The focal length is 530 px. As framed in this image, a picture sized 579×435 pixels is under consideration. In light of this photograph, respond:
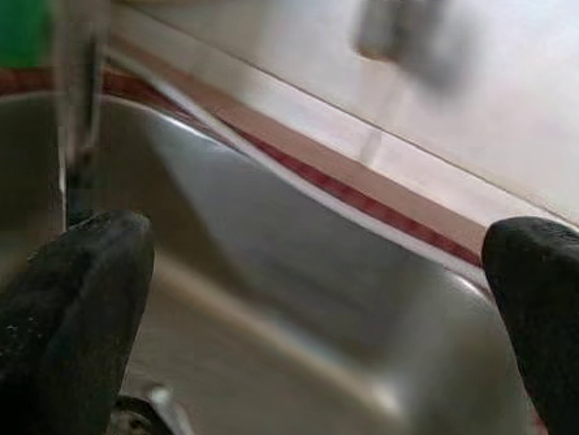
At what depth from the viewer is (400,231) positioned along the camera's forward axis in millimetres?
384

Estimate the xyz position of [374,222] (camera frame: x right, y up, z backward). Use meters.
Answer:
(0.062, -0.003, -0.389)

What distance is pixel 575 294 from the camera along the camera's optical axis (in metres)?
0.074

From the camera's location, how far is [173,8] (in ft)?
1.631

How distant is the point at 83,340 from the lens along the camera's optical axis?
6.8 centimetres

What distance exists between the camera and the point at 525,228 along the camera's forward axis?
93 millimetres

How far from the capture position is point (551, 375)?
0.261 ft

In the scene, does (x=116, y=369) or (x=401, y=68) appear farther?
(x=401, y=68)

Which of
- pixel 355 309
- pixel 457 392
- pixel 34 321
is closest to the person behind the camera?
pixel 34 321

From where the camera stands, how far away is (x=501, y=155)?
0.430m

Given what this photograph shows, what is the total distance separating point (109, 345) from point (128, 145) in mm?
391

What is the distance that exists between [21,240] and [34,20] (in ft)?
0.581

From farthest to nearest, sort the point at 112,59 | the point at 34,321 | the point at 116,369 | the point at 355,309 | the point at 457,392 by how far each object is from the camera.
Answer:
the point at 112,59, the point at 355,309, the point at 457,392, the point at 116,369, the point at 34,321

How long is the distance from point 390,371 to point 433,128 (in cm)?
20.3

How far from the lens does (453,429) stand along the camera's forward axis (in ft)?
1.134

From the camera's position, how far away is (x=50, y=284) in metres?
0.068

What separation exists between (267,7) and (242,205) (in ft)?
0.598

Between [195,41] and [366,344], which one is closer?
[366,344]

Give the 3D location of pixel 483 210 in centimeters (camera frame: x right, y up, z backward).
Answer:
(16.4, 0.7, -44.8)

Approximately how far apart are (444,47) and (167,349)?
32.7cm

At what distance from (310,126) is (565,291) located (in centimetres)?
41.9

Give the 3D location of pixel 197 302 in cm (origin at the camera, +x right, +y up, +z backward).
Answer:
(-8.1, -7.4, -46.1)

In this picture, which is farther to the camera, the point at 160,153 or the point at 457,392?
the point at 160,153
